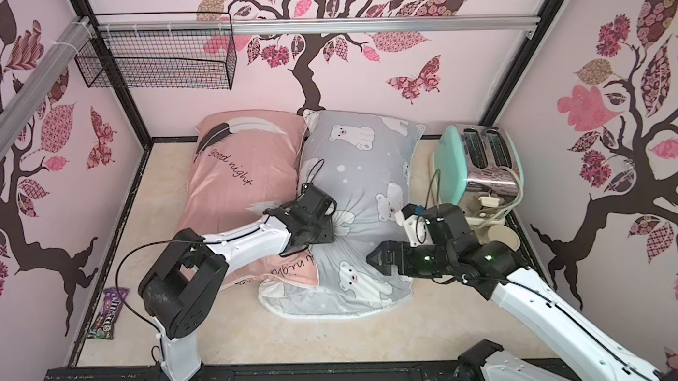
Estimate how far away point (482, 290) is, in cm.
55.0
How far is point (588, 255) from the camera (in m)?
0.826
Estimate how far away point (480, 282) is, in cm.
54.0
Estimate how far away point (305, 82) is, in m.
1.130
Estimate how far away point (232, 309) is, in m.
0.869
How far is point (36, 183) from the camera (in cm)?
75.8
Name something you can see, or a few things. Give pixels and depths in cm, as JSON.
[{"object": "black wire basket", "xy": [189, 60], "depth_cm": 81.9}]
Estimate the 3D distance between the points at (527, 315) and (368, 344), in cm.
41.6
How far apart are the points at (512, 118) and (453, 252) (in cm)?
76.1
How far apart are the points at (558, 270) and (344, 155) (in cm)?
63.5
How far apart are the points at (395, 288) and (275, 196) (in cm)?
36.4
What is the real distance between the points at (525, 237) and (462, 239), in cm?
60.3
